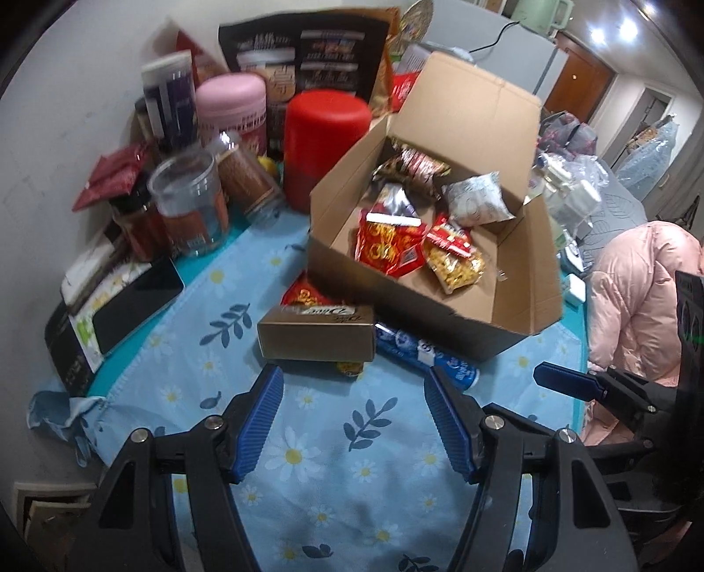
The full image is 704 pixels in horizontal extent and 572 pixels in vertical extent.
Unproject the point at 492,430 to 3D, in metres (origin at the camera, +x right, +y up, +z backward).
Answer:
(0.044, -0.041, -0.068)

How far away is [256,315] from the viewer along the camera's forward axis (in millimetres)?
273

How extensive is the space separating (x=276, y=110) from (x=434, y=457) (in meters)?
0.496

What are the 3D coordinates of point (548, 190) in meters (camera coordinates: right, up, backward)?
(0.362, 0.197, -0.372)

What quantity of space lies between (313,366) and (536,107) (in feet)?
1.855

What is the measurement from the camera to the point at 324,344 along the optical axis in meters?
0.222

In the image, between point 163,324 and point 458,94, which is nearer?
point 163,324

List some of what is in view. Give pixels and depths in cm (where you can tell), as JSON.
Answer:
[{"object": "clear jar", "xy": [192, 203]}, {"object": "dark patterned bag", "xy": [414, 165], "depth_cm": 31.7}]

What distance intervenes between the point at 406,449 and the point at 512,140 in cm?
46.0

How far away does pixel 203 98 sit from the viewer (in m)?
0.236

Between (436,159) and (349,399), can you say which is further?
(436,159)

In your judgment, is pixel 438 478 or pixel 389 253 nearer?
pixel 438 478

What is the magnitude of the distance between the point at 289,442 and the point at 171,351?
153 millimetres

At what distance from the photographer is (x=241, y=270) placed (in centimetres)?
29.4

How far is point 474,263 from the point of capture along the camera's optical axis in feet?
1.047

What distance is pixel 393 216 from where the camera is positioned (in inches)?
12.79

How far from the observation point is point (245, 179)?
28.0cm

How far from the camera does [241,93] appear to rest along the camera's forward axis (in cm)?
25.1
